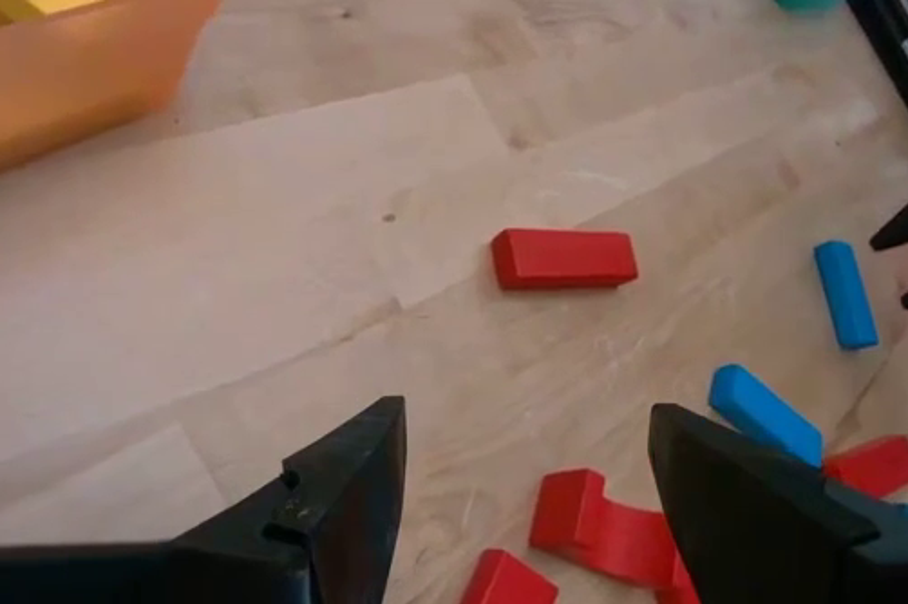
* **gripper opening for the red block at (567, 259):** 2.8 centimeters
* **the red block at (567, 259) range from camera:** 27.6 centimeters
